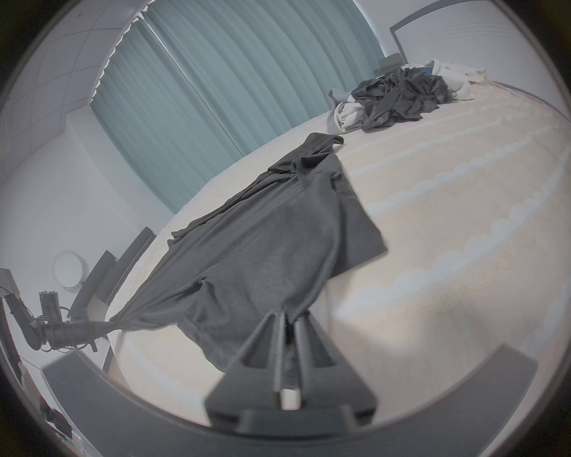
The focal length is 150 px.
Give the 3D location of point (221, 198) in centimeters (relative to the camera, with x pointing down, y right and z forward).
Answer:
(-9.6, -20.4, 47.1)

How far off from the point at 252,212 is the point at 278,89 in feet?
4.868

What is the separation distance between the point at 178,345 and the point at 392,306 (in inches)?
8.10

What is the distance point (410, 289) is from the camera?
0.073 metres

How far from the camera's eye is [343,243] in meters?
0.111

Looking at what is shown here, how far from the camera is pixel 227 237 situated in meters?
0.219

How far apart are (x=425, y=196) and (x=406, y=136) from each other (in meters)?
0.164

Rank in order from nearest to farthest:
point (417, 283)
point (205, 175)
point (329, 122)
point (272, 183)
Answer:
point (417, 283) < point (272, 183) < point (329, 122) < point (205, 175)

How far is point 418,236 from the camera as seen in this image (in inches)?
3.56

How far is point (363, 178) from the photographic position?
0.171 meters

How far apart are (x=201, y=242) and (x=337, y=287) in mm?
240

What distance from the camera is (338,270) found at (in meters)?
0.103

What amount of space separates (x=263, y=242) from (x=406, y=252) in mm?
127

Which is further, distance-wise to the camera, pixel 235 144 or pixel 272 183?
pixel 235 144

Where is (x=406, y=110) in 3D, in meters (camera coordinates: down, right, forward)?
(-0.247, 0.253, 0.219)

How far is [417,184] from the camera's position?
0.120m

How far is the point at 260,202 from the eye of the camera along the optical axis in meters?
0.245

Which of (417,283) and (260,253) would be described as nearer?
(417,283)

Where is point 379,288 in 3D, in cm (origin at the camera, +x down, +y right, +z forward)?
(3.7, 6.0, 8.4)

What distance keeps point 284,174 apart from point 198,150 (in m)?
1.784

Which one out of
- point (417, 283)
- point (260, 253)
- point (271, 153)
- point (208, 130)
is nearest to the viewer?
point (417, 283)

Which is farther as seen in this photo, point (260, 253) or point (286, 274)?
point (260, 253)

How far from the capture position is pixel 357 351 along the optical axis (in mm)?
65
